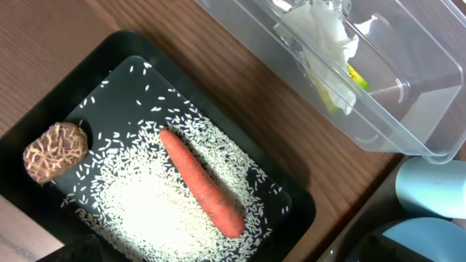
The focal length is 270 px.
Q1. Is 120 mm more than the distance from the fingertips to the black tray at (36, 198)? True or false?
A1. false

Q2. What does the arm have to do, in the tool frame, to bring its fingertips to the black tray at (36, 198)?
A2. left by 189 mm, down by 85 mm, forward by 145 mm

